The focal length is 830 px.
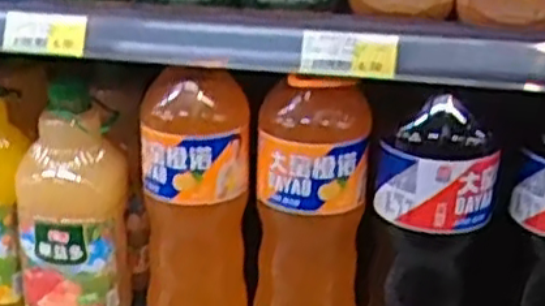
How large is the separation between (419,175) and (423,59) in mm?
103

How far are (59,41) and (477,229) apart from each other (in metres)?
0.429

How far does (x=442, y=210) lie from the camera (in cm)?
76.2

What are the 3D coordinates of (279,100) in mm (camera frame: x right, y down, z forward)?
(6, -48, 778)

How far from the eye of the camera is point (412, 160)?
29.48 inches

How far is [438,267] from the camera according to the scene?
0.782 meters

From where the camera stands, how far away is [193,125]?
0.817m

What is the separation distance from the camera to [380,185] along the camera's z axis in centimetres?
78.4

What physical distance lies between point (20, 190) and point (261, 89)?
300 mm

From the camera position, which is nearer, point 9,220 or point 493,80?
point 493,80

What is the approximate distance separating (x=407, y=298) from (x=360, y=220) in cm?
8.9

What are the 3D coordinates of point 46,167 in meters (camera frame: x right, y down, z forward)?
(-0.238, 0.015, 0.862)

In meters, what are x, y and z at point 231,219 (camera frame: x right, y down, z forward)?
(-0.042, 0.068, 0.854)

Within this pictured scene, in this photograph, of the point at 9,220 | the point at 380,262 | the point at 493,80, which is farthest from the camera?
the point at 9,220

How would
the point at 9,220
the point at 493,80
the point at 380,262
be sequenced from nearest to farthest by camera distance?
the point at 493,80 → the point at 380,262 → the point at 9,220

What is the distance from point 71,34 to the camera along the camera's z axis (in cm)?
78.3

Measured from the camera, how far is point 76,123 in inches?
32.29

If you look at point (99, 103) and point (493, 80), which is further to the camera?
point (99, 103)

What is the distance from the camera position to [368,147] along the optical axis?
79.0 centimetres

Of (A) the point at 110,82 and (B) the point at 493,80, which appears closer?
(B) the point at 493,80

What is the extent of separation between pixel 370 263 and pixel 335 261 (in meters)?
0.040

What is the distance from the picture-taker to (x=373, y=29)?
71.5cm

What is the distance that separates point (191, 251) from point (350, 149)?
21.3cm
